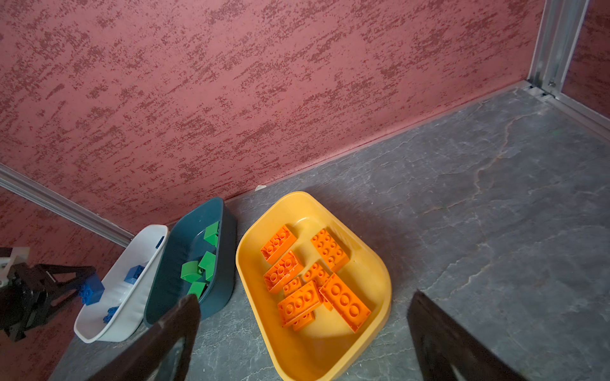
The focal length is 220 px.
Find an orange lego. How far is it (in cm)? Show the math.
Position in the image: (352, 310)
Edge pixels: (336, 310), (354, 294)
Apparent size = √((354 - 336)² + (310 - 294)²) = 24 px
True size ≈ 3.1 cm
Distance = focal length × true size / apparent size = 220 × 3.1 / 24 = 28.4 cm
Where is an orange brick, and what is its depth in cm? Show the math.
Position in the image: (335, 258)
Edge pixels: (317, 233), (342, 266)
Apparent size = √((342 - 317)² + (266 - 233)²) = 41 px
True size ≈ 6.3 cm
Distance = focal length × true size / apparent size = 220 × 6.3 / 41 = 33.8 cm
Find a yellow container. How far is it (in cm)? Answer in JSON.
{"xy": [312, 353], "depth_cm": 28.1}
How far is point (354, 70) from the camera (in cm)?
39.6
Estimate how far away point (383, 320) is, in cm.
22.3
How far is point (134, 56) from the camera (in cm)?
38.0
